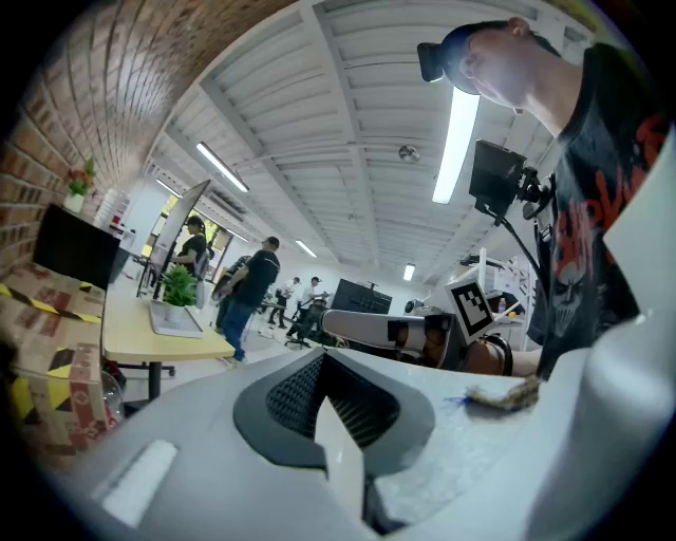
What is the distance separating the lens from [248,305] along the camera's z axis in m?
1.585

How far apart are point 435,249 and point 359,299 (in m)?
2.035

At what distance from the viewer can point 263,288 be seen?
5.566 feet

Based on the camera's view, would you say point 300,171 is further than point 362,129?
Yes

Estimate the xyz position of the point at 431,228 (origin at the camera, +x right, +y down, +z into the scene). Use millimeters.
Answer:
(1683, -742, 2655)

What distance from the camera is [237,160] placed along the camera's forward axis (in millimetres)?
2354

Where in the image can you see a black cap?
(443, 56)

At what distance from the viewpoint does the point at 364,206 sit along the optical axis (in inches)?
97.79

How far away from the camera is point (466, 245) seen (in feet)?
8.643

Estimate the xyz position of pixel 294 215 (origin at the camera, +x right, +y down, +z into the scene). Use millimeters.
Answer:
(-1181, -1400, 3924)

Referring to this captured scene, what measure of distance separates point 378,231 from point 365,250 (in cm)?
128.2

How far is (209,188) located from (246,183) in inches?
70.75

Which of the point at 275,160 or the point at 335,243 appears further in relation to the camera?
the point at 335,243

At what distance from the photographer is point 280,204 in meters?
3.612

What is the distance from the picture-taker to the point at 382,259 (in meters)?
4.891

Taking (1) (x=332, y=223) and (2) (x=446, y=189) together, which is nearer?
(2) (x=446, y=189)

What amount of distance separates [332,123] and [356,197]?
1.273m

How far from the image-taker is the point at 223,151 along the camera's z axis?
2.166 metres
